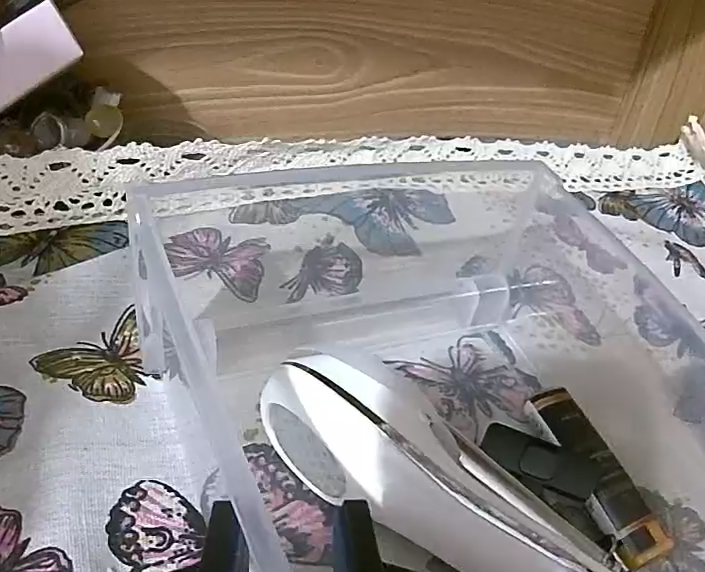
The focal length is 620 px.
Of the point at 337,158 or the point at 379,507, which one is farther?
the point at 337,158

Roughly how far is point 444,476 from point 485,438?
2.42 inches

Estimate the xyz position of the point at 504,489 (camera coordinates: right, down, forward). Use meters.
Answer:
(0.043, 0.056, 0.162)

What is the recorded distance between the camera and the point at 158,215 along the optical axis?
17.7 cm

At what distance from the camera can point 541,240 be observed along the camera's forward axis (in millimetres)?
251

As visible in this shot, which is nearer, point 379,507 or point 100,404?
point 379,507

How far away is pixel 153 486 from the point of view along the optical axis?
180 millimetres

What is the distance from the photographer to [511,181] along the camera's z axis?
23.6cm

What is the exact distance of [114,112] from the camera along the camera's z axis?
28.2cm

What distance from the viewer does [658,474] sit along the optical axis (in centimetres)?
22.4

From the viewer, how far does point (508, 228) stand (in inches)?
9.95

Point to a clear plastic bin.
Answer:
(497, 191)

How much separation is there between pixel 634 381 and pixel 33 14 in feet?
1.023

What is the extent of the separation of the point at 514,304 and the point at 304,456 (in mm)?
153

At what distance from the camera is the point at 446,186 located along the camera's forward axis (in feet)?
0.730

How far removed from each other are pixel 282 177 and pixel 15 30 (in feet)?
0.498

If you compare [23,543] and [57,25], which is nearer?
[23,543]

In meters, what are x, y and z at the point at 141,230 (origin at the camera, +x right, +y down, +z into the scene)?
(-0.059, -0.017, 0.166)
